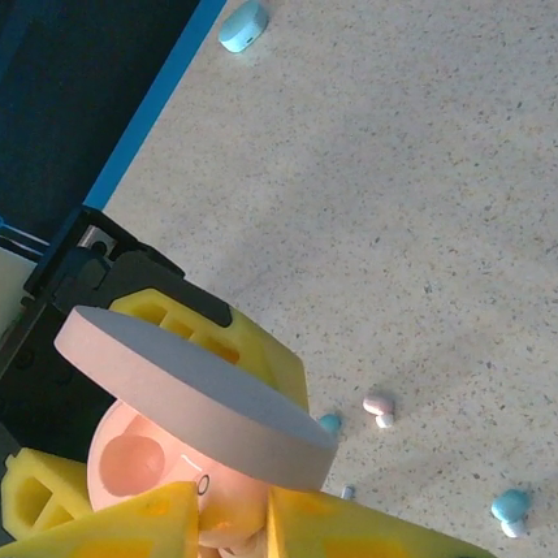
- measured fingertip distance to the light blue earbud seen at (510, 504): 28.4 cm
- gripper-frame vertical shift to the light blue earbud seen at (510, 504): down: 16.4 cm
